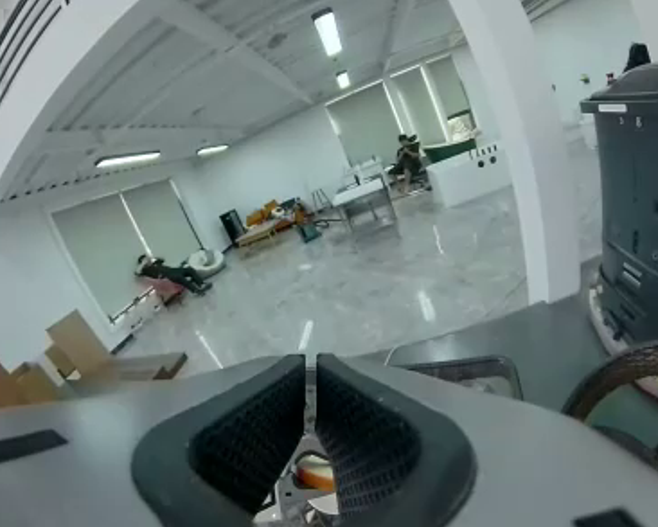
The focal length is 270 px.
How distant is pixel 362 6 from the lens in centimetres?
225.4

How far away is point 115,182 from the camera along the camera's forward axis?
169.97 inches

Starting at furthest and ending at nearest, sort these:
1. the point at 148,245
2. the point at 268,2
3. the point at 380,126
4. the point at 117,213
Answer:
the point at 380,126
the point at 148,245
the point at 117,213
the point at 268,2

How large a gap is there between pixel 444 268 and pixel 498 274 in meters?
0.548

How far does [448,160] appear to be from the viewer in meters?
4.051

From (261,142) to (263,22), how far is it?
4102 millimetres

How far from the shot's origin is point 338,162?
6015 millimetres

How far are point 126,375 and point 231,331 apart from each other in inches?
52.98

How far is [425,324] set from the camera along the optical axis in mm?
2136

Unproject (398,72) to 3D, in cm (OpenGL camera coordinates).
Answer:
(166.5, 427.9, -522.4)

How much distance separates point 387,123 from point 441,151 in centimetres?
140.1

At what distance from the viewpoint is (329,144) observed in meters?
5.837

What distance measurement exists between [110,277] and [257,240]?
331.8cm

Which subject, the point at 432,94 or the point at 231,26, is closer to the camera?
the point at 231,26

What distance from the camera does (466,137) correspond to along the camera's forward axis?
19.030ft

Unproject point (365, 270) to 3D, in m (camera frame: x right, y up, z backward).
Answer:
(0.444, -0.090, -3.291)

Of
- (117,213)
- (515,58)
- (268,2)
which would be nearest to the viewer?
(515,58)

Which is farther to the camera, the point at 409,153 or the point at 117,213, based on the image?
the point at 409,153

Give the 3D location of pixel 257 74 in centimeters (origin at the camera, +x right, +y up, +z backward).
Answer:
(-92.7, 250.1, -300.9)

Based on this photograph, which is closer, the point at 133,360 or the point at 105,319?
the point at 133,360

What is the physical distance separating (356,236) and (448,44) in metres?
4.807

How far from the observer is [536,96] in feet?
2.892

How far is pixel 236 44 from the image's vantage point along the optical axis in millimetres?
1946
